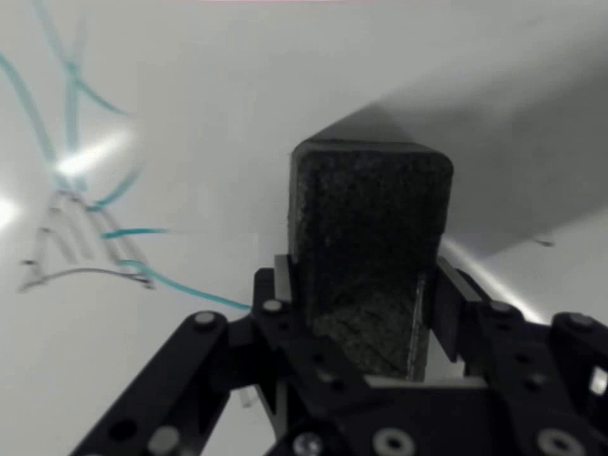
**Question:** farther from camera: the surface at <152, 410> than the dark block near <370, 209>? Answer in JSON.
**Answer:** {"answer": false}

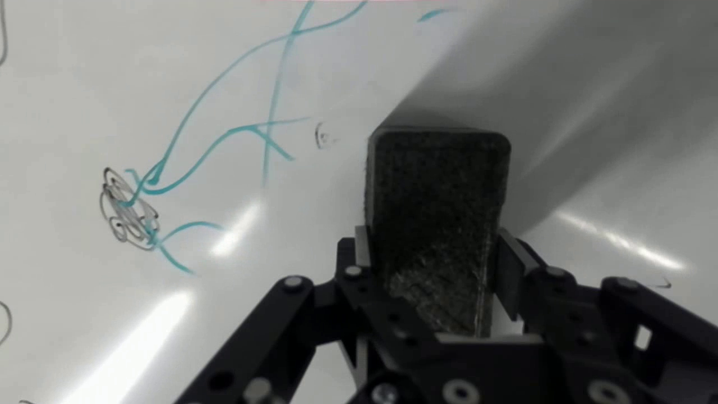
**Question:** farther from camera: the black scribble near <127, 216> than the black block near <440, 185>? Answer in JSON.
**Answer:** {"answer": true}

